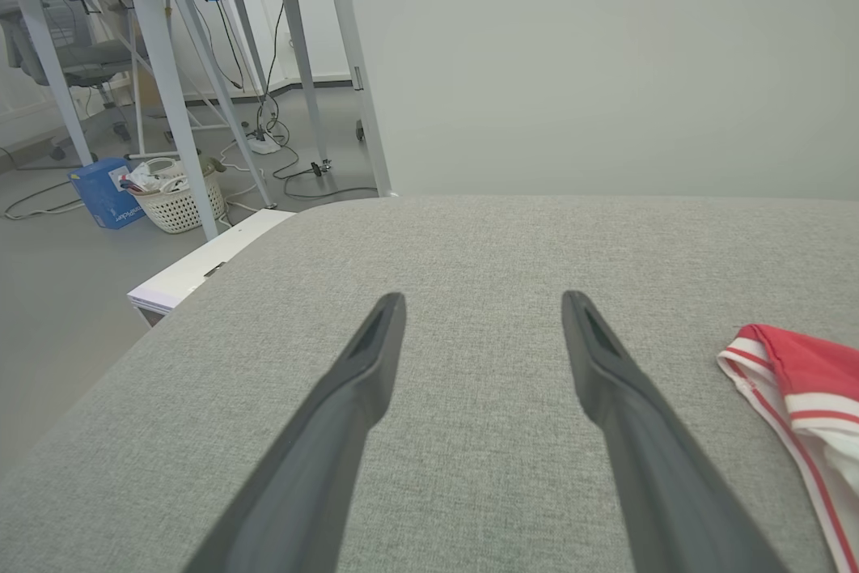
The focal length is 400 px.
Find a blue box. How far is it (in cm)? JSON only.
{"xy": [113, 207], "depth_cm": 132.6}
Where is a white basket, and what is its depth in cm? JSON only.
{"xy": [167, 205], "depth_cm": 122.1}
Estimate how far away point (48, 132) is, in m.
2.347
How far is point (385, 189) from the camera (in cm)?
74.8
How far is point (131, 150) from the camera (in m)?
2.106
